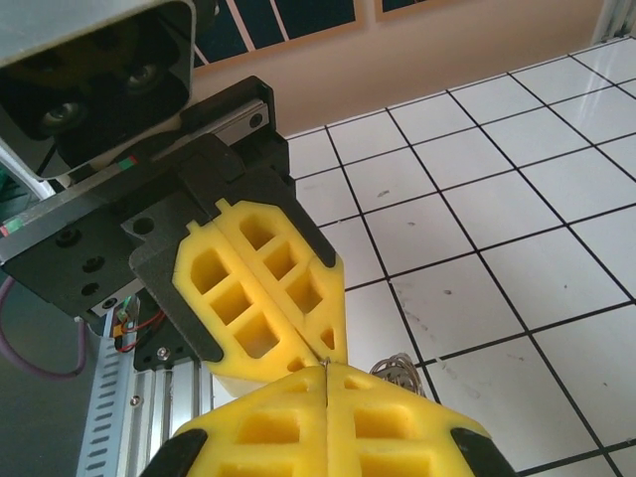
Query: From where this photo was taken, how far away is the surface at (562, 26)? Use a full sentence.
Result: Measured from the camera, the surface at (562, 26) is 65.7 cm away.
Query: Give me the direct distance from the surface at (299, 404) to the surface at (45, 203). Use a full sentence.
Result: The distance from the surface at (299, 404) to the surface at (45, 203) is 9.3 cm.
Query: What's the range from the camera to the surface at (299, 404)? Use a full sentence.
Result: Seen from the camera, the surface at (299, 404) lies at a depth of 7.2 cm.
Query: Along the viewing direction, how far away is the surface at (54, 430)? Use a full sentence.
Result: In this image, the depth of the surface at (54, 430) is roughly 38.2 cm.
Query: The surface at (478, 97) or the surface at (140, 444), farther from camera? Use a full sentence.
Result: Of the surface at (478, 97) and the surface at (140, 444), the more distant from the viewpoint is the surface at (478, 97).
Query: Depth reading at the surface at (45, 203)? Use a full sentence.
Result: Measured from the camera, the surface at (45, 203) is 11.1 cm away.
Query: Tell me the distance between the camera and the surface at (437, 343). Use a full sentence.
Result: The distance between the lens and the surface at (437, 343) is 36.4 cm.
